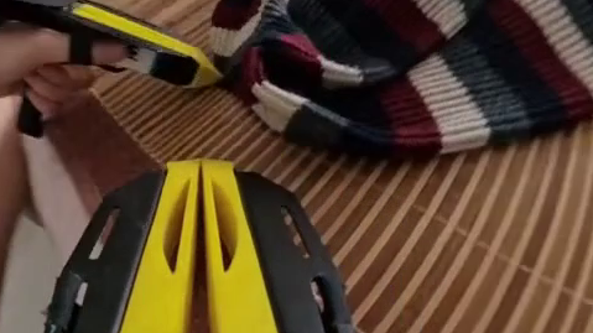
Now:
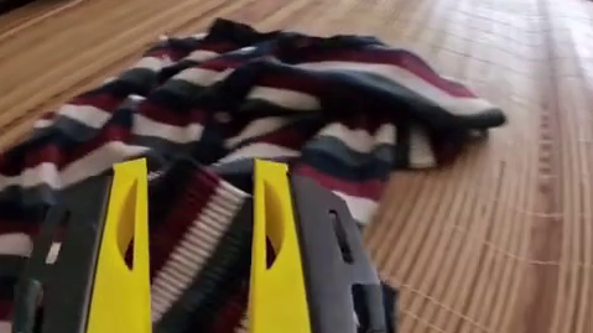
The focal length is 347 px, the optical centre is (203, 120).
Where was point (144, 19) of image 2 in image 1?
out of view
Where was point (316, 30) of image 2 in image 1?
out of view
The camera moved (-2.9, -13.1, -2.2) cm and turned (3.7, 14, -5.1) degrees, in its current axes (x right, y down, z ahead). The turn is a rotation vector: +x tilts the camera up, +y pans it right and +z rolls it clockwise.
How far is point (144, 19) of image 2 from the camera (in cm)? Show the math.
Match in image 1: out of view, so can't triangulate
Depth by eye ≈ 80.0 cm
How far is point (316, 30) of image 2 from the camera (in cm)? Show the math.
Match in image 1: out of view, so can't triangulate
Depth by eye ≈ 60.5 cm
